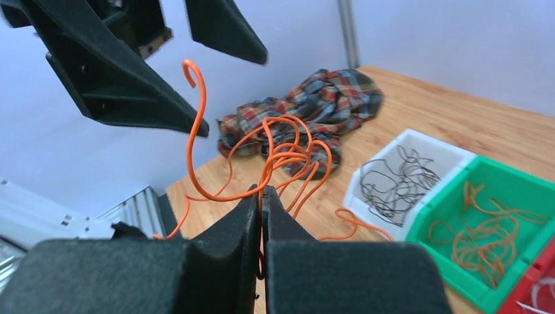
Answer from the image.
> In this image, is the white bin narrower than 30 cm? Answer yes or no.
yes
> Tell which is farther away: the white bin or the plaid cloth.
Of the white bin and the plaid cloth, the camera is farther from the plaid cloth.
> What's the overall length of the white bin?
From one end to the other, the white bin is roughly 18.4 cm.
